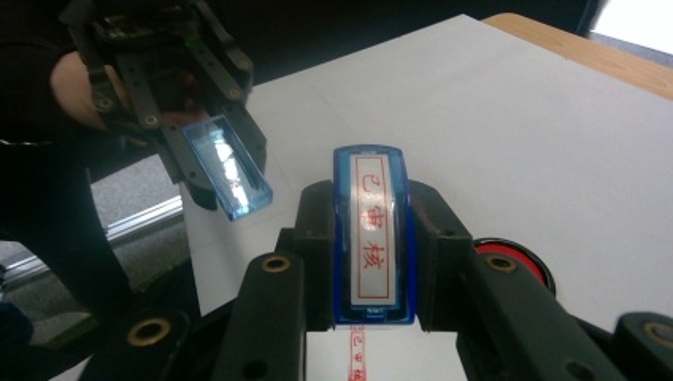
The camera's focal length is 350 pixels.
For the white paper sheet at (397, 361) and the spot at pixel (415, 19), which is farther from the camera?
The spot at pixel (415, 19).

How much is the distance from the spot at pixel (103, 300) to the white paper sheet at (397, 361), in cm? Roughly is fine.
43 centimeters.

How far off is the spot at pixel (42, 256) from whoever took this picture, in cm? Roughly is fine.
41 centimeters.

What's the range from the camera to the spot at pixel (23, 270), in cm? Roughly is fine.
122 centimeters.

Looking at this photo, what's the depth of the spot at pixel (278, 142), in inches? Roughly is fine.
16 inches.

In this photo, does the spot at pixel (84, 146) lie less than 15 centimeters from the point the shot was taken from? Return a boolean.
False

